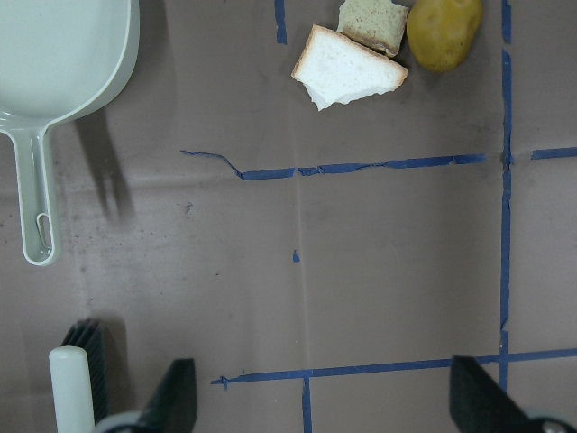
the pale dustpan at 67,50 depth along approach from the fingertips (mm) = 300
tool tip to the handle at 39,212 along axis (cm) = 23
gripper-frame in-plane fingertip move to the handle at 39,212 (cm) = left by 25, then up by 4
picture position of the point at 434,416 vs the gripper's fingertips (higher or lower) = lower
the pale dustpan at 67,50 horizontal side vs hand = left
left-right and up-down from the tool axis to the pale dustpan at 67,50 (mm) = left by 246, then up by 200
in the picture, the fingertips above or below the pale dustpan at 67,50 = below
